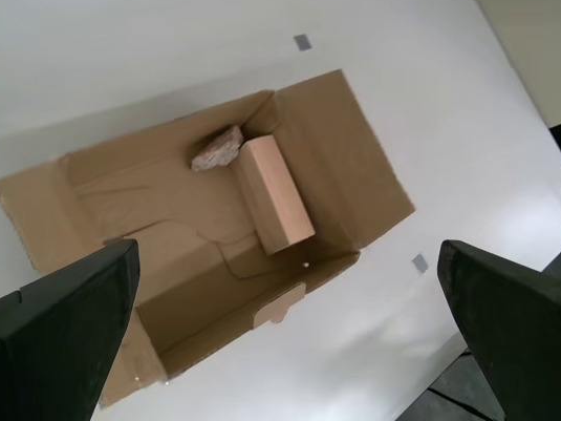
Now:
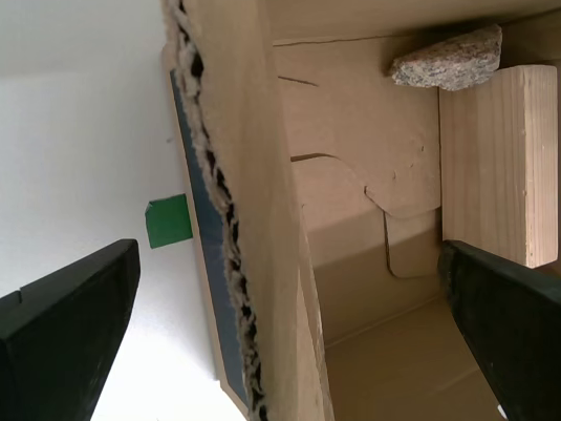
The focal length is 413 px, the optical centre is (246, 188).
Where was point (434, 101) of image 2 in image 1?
[229, 173]
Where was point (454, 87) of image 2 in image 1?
[225, 163]
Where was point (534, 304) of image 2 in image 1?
on the gripper
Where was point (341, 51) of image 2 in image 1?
[157, 165]
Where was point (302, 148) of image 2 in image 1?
[148, 220]
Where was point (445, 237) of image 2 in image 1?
[264, 247]
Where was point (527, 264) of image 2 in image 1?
[290, 241]
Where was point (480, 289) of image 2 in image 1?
on the gripper
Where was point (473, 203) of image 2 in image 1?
[263, 220]
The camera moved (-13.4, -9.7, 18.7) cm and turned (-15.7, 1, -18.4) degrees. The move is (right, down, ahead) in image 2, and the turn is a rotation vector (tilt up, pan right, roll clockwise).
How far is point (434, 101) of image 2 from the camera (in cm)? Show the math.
Same point in image 1: (229, 173)
Lens distortion: small
Without the rotation = (229, 173) rotated by (15.7, -1, 18.4) degrees = (245, 51)
Parallax in x = 245 - 434 = -189 px
Pixels from centre = 245 - 246 = -1 px
Depth = (focal length * move right - pixels from centre * move ahead) / parallax = (413 * (-13.4) - (-1) * 18.7) / (-189) = (-5534.2 - (-18.7)) / (-189) = -5515.5 / (-189) = 29.2 cm
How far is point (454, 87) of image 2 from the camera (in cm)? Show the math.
Same point in image 1: (225, 163)
Lens distortion: small
Without the rotation = (225, 163) rotated by (15.7, -1, 18.4) degrees = (245, 39)
Parallax in x = 245 - 454 = -209 px
Pixels from centre = 245 - 246 = -1 px
Depth = (focal length * move right - pixels from centre * move ahead) / parallax = (413 * (-13.4) - (-1) * 18.7) / (-209) = (-5534.2 - (-18.7)) / (-209) = -5515.5 / (-209) = 26.4 cm
